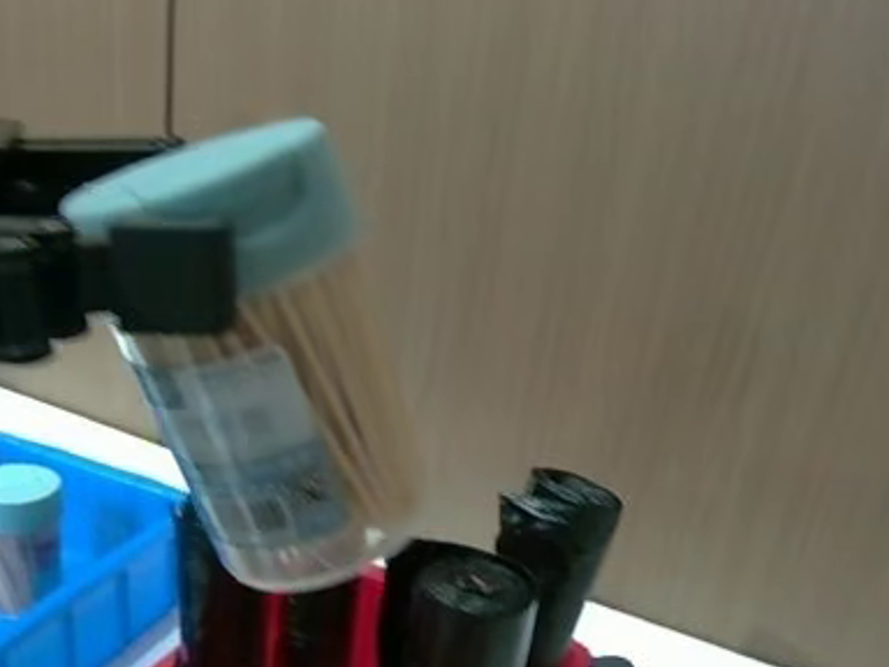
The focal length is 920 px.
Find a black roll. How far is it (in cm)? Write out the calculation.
Pixel: (223, 612)
Endpoints: (179, 658), (264, 656)
Size in the image = √((264 − 179)² + (658 − 656)²) = 85 px
Physical size ≈ 3.7 cm
Distance = focal length × physical size / size in the image = 920 × 3.7 / 85 = 40.0 cm
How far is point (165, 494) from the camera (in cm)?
56.9
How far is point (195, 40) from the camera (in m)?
0.655
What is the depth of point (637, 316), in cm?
56.7
